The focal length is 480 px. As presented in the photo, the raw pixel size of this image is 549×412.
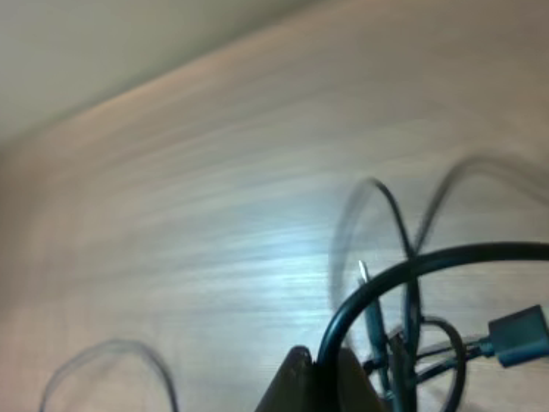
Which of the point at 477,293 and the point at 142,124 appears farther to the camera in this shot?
the point at 142,124

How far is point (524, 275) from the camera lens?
0.862 feet

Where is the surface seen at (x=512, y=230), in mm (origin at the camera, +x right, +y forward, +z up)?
(143, 273, -15)

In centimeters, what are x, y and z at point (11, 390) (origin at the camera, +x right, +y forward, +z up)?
(-31.6, 61.4, -22.3)

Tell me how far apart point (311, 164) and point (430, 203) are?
112mm

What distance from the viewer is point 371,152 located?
0.354 metres

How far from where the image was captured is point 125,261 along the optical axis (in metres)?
0.527

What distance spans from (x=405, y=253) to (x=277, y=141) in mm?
163

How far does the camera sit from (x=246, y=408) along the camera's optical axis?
372mm

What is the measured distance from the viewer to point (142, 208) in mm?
535

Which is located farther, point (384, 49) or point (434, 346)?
point (384, 49)

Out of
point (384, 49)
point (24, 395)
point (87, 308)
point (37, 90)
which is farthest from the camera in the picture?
point (37, 90)

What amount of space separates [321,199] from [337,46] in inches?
5.38

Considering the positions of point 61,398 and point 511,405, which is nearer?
point 511,405

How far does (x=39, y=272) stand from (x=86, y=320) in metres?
0.144

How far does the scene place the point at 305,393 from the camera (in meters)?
0.073

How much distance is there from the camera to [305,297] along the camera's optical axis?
361 millimetres

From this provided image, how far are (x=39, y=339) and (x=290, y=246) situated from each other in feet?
1.274

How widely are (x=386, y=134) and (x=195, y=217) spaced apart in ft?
0.690

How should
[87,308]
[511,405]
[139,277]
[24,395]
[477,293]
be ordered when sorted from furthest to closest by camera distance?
1. [24,395]
2. [87,308]
3. [139,277]
4. [477,293]
5. [511,405]

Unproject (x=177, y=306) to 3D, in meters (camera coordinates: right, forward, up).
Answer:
(-0.088, 0.455, -0.093)

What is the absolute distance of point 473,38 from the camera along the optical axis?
0.321 metres

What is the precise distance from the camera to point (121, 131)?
606 millimetres
